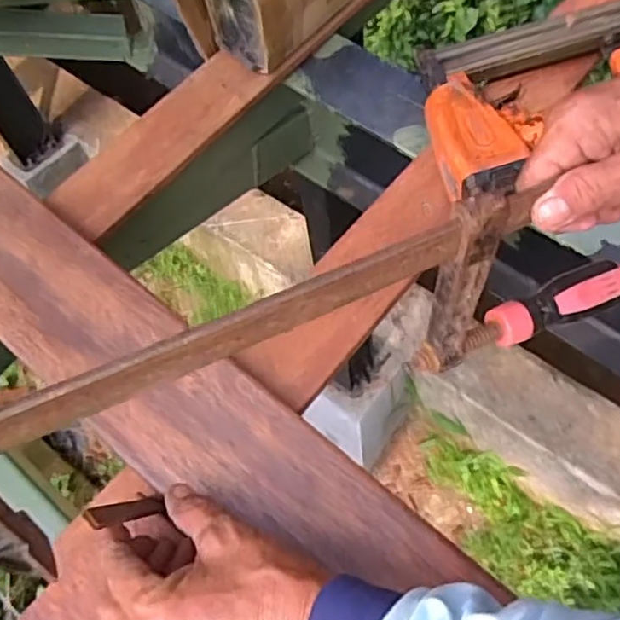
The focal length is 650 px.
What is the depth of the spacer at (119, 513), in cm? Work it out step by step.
Opposite edges: (84, 519), (165, 503)
Real size ≈ 4.5 cm
Size in the image = √((165 − 84)² + (519 − 503)²) = 83 px
Depth = focal length × real size / size in the image = 650 × 4.5 / 83 = 35.2 cm
